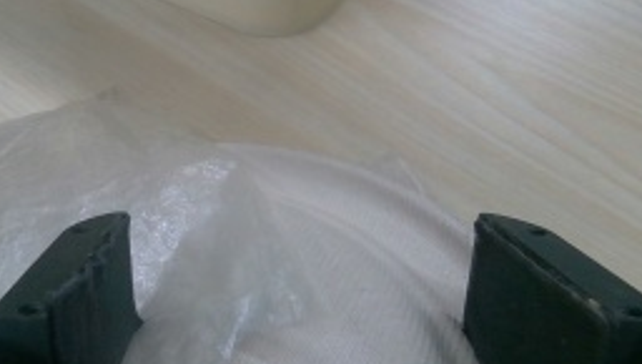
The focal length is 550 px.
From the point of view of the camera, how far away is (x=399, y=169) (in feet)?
0.570

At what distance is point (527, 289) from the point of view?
0.090m

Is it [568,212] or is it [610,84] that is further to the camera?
[610,84]

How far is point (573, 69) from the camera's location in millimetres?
202

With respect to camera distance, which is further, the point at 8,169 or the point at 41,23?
the point at 41,23

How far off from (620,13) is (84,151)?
7.77 inches

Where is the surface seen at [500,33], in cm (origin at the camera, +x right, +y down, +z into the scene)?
(6.3, -5.2, 20.7)

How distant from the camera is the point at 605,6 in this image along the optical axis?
21.9 cm

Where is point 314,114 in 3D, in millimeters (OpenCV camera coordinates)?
(-3, -22, 180)

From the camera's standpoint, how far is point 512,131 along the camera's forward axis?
0.186m

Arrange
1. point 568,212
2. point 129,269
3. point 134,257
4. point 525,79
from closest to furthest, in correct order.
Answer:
point 129,269 → point 134,257 → point 568,212 → point 525,79

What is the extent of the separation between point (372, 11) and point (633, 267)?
0.118 meters

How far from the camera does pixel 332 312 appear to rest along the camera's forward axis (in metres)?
0.143

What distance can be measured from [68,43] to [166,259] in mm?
90

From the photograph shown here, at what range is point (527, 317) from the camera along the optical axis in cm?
9.1

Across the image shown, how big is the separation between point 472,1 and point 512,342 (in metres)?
0.152

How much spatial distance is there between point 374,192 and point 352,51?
56mm

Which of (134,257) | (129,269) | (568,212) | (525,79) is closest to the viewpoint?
(129,269)

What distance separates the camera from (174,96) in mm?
177

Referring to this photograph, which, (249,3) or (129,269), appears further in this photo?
(249,3)

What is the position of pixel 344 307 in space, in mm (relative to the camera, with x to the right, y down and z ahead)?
(6, 33, 145)

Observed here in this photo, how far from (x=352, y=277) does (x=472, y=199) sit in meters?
0.047

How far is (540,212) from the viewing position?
173 mm
